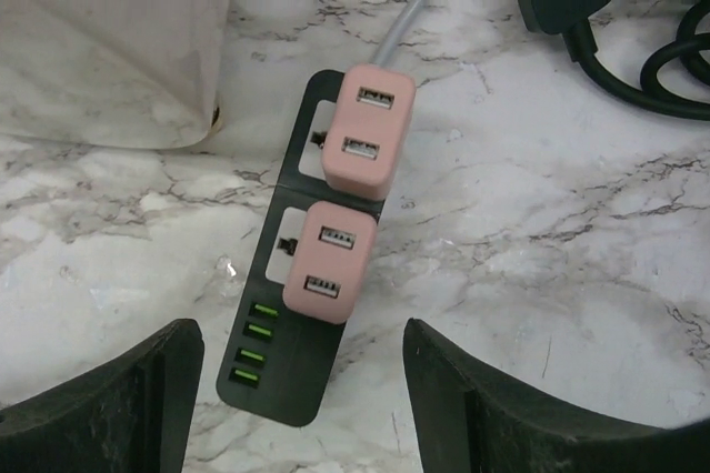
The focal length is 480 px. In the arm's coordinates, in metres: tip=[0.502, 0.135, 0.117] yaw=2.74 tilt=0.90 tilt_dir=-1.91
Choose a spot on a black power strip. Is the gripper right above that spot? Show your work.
Black power strip: at (283, 344)
Spot straight below the gripper: (307, 324)
Error right in the picture: about -0.016 m
Error up in the picture: about -0.013 m
Picture right, in the arm's axes = (cos(yaw), sin(yaw)) = (cos(2.74), sin(2.74)) = (-0.920, 0.391)
Picture up, in the arm's axes = (-sin(yaw), cos(yaw)) = (-0.391, -0.920)
Move = error right * picture right + error up * picture up = -0.016 * (-0.920, 0.391) + (-0.013) * (-0.391, -0.920) = (0.020, 0.006) m
Goal = tip + move = (0.502, 0.135) + (0.020, 0.006) = (0.522, 0.141) m
Distance to move = sqrt(0.020^2 + 0.006^2) = 0.021 m
Lined up (within 0.02 m)? 0.021 >= 0.02, so no
